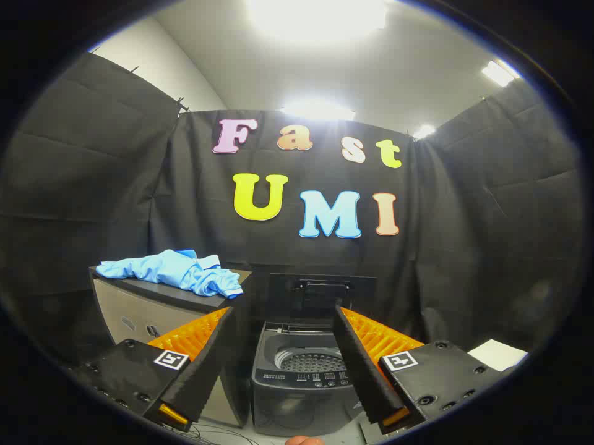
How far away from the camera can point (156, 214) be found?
2.977 ft

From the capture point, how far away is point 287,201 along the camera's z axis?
1157mm

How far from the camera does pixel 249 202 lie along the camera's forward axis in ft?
3.705

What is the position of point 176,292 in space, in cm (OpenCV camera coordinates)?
(-24.4, 16.2, 32.8)

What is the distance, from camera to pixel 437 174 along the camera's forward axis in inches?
38.89

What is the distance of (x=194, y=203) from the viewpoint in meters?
1.014

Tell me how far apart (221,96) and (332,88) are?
1265 millimetres

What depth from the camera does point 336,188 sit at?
3.797ft

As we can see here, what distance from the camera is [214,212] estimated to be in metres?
1.052

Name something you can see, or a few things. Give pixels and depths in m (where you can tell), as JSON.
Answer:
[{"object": "grey cabinet", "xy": [149, 309], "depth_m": 0.292}, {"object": "washing machine", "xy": [302, 376]}]

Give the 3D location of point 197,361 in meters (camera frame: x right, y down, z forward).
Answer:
(-0.046, 0.076, 0.061)

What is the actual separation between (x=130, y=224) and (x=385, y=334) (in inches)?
44.86

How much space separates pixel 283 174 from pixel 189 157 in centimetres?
59.2

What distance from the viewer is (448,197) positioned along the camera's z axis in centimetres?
90.9

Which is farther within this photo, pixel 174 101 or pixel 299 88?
pixel 299 88

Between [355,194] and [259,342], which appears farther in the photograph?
[355,194]

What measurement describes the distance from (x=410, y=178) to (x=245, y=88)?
6.428ft

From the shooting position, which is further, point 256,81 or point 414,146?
point 256,81
